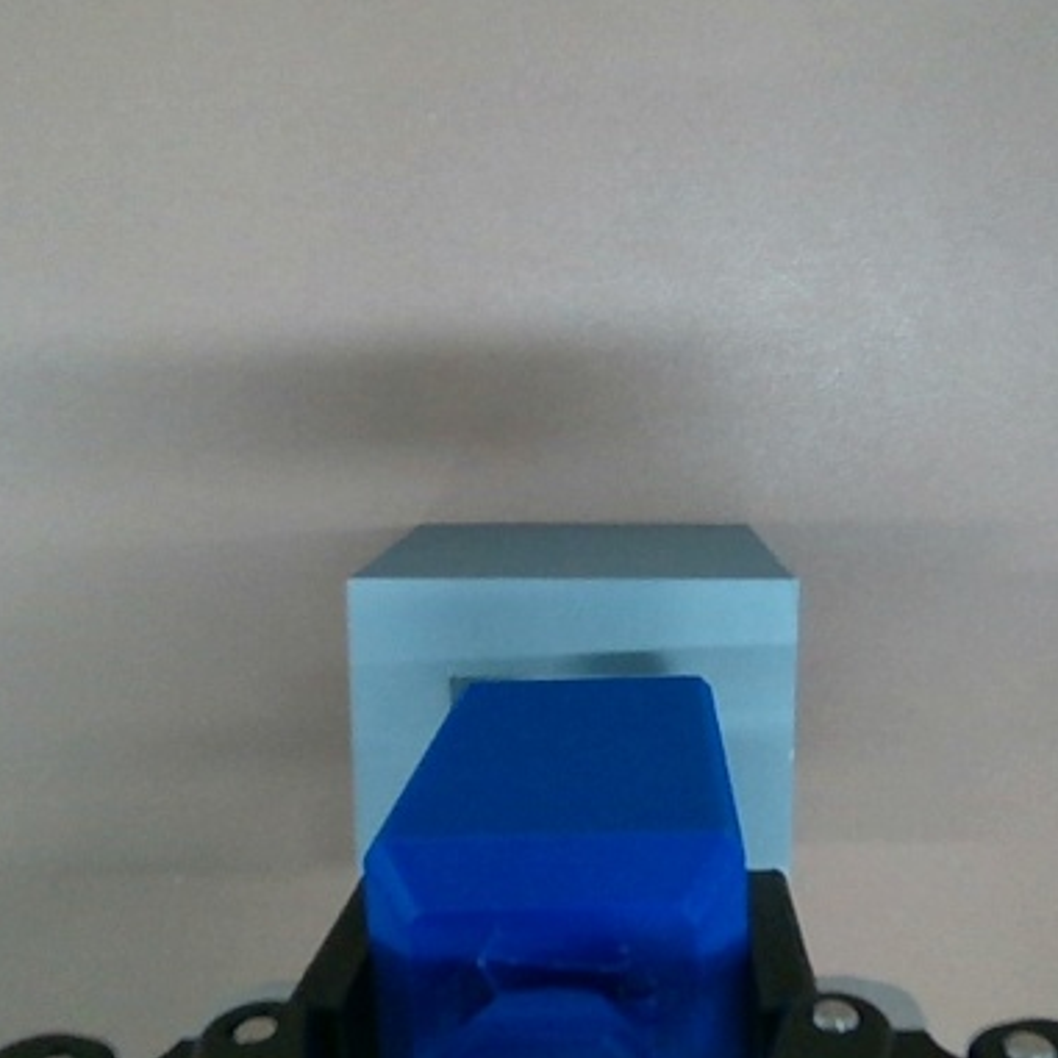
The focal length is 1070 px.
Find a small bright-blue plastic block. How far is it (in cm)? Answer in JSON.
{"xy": [553, 867], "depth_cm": 13.0}
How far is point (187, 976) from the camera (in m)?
0.307
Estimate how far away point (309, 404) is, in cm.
28.5
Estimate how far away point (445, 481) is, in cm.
28.9
